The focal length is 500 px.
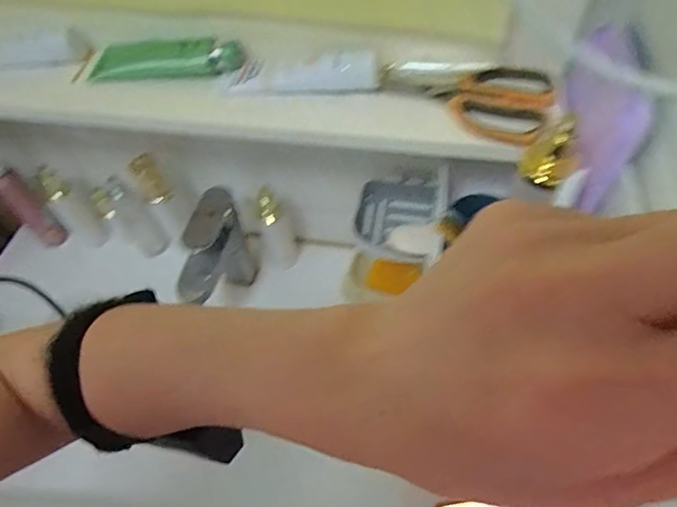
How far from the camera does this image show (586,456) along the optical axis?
91mm

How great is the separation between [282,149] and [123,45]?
210 millimetres

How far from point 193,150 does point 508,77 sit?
390 millimetres

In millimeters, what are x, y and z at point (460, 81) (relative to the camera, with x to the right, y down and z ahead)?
(112, -158, 462)

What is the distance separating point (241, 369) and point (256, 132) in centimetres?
32.3

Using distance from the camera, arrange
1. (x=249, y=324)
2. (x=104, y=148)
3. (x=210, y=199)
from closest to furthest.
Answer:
(x=249, y=324) → (x=210, y=199) → (x=104, y=148)

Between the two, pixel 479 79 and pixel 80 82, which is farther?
pixel 80 82

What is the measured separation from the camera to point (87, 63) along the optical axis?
519 mm

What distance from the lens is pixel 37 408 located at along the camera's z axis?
0.25m

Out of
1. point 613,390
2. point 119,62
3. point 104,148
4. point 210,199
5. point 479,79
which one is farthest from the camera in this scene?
point 104,148

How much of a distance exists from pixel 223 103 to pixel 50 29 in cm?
21.3

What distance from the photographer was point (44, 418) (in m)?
0.25

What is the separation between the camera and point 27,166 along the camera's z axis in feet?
2.56

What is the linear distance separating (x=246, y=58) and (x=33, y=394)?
375mm

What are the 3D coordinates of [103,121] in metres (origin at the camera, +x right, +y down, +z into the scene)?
(-0.231, -0.130, 0.489)

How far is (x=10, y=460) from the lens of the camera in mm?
250

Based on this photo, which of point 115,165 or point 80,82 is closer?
point 80,82

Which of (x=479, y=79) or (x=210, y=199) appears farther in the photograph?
(x=210, y=199)

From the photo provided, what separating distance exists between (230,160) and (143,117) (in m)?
0.20

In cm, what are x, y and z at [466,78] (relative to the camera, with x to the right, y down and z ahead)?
(11.7, -16.0, 46.1)

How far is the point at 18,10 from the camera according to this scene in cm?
52.3

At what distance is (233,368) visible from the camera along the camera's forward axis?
0.621 feet

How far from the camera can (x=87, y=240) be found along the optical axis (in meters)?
0.79
